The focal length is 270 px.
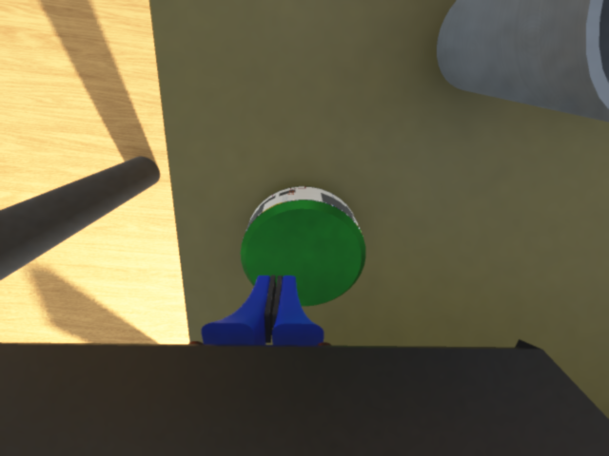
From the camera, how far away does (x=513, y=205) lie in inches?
7.95

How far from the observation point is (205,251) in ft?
0.708

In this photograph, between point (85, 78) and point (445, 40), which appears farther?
point (85, 78)

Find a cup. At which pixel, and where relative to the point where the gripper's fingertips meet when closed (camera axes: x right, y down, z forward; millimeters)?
(530,52), offset (85, -84, -37)

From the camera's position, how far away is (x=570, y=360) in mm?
281

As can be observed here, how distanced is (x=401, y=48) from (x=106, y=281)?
1.187 m

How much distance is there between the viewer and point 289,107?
170mm

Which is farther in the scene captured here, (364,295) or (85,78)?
(85,78)

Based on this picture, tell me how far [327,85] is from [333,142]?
0.034 metres

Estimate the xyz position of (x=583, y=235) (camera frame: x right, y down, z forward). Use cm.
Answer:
(22.1, 0.6, 21.4)

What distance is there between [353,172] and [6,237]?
0.515 m

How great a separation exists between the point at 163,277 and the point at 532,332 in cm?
104.0

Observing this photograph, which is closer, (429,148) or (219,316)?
(429,148)

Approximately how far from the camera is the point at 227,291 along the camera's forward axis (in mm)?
234

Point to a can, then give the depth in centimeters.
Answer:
(304, 243), 17.4 centimeters

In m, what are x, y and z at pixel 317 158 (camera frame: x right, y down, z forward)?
(0.009, -0.048, 0.184)

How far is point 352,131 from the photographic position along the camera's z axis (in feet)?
0.580

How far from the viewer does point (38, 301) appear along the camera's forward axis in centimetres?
103.1

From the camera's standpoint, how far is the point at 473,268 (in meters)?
0.227
